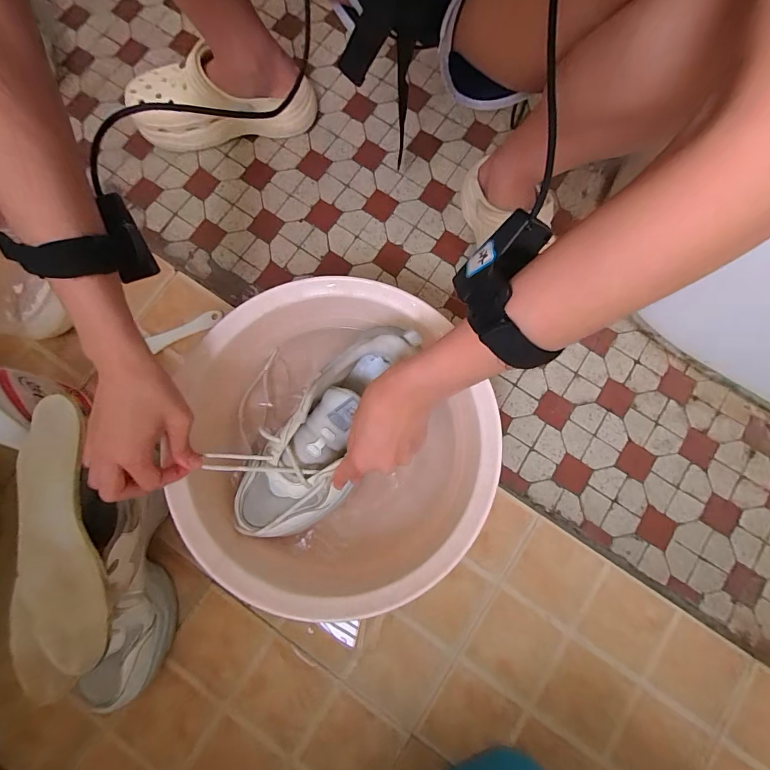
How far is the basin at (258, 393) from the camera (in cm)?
46.5
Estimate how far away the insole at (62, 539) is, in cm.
37.2
